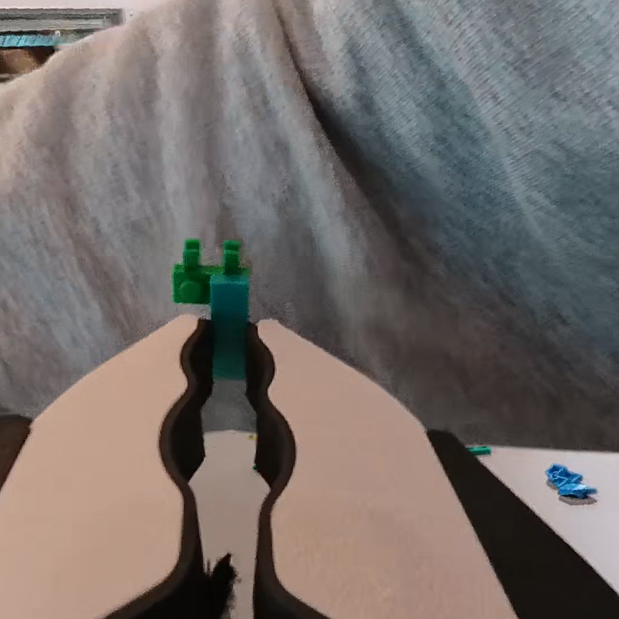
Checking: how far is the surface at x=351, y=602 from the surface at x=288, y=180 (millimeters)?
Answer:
95 millimeters
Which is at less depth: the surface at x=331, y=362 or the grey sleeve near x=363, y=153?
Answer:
the surface at x=331, y=362
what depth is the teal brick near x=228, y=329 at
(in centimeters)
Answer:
12.8 centimeters
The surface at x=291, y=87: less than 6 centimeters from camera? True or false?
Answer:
false
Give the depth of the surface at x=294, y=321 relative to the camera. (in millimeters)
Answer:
149 millimeters
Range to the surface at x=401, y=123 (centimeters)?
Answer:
13.5 centimeters
